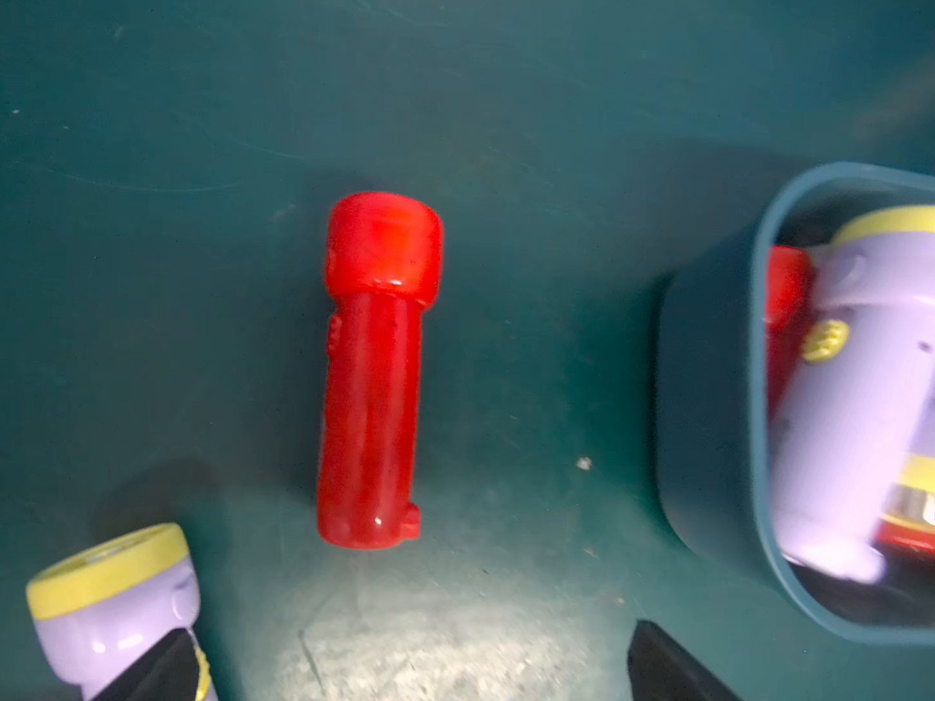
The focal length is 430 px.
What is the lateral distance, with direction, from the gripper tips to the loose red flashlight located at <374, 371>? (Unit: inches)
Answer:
Roughly 0.5 inches to the left.
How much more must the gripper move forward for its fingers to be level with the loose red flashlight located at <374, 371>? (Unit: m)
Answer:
0.075 metres from the fingertips.
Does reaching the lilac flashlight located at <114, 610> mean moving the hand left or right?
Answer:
Looks like left.
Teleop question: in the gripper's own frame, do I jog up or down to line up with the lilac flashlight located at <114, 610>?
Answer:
You'd move down.
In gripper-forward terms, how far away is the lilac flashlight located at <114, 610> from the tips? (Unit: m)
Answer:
0.024 metres along the approach axis.
